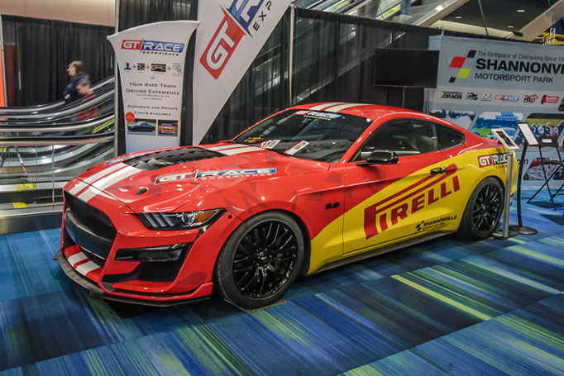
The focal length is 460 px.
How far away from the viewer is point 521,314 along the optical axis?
3.12 metres

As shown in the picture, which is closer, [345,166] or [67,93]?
[345,166]

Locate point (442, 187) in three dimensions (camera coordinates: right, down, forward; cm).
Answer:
(140, -1, 399)

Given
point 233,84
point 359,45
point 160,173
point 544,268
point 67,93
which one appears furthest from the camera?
point 67,93

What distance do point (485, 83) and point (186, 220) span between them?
657cm

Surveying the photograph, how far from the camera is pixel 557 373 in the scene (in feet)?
8.09

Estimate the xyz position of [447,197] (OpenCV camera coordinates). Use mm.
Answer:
(1473, 88, 4074)

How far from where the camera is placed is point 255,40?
19.2 ft

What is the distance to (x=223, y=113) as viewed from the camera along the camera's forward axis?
19.3 feet

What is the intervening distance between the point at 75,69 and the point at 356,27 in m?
4.97

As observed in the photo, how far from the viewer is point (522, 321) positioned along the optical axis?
3031mm

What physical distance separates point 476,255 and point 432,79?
381 centimetres

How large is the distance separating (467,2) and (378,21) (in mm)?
4824

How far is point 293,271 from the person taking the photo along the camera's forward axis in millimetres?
3066

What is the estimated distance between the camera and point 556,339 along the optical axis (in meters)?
2.81

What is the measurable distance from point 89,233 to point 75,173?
17.0 feet

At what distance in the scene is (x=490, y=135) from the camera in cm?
794

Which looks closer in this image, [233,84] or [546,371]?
[546,371]

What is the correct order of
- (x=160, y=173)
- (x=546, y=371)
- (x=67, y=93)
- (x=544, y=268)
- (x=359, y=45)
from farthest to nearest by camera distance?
(x=67, y=93), (x=359, y=45), (x=544, y=268), (x=160, y=173), (x=546, y=371)

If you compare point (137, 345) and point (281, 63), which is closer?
point (137, 345)

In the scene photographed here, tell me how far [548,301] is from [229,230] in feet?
7.92

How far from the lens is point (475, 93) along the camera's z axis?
755 centimetres

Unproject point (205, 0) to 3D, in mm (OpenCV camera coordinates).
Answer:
(-892, -2188, 5344)
